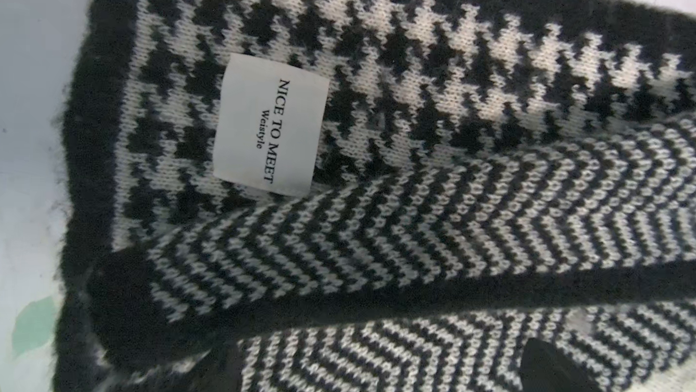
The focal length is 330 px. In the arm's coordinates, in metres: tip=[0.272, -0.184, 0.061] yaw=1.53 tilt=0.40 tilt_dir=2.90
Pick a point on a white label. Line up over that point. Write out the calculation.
White label: pixel (274, 96)
Going straight down, the gripper lands at: (374, 288)
Gap right in the image ≈ -0.040 m
Gap up in the image ≈ 0.070 m
Image right, in the arm's axes = (cos(yaw), sin(yaw)) = (cos(1.53), sin(1.53)) = (0.041, 0.999)
Image up, in the arm's axes = (-sin(yaw), cos(yaw)) = (-0.999, 0.041)
Move = gap right × image right + gap up × image up = -0.040 × (0.041, 0.999) + 0.070 × (-0.999, 0.041) = (-0.072, -0.037) m
Goal = tip + move = (0.272, -0.184) + (-0.072, -0.037) = (0.200, -0.221) m
Length of the move = √((-0.072)² + (-0.037)²) = 0.081 m
Lined up before moving (within 0.02 m)? 0.081 ≥ 0.02, so no
